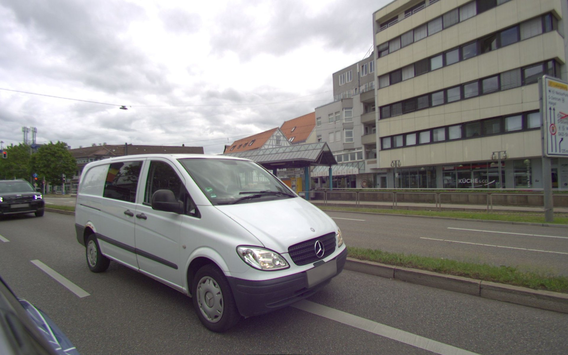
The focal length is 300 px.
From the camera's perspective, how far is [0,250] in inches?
277

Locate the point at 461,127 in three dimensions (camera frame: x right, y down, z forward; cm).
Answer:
(1822, -477, 2956)

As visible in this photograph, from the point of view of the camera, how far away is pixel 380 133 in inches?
1457

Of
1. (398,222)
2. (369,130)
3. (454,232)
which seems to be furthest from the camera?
(369,130)

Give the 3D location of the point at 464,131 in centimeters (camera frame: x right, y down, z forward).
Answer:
(1833, -433, 2933)

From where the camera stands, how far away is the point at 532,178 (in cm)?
2679

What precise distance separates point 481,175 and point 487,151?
255 inches

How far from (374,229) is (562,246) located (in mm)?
4410

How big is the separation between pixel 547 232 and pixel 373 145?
105 ft

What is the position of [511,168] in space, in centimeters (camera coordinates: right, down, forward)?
(2181, -77, 2777)

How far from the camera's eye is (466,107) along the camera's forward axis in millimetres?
28784

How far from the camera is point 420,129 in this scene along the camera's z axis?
3276cm

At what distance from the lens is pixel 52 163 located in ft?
206

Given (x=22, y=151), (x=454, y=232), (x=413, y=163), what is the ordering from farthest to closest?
1. (x=22, y=151)
2. (x=413, y=163)
3. (x=454, y=232)

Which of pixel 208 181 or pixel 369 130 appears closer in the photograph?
pixel 208 181

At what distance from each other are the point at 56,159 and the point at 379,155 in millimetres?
65703

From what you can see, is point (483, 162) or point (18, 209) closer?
point (18, 209)

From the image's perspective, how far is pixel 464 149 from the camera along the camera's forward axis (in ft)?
95.3

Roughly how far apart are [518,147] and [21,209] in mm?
34352

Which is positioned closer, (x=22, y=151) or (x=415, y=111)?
(x=415, y=111)

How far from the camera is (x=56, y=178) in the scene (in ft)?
215

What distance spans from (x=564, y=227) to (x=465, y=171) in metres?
23.1

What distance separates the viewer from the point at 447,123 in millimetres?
30304
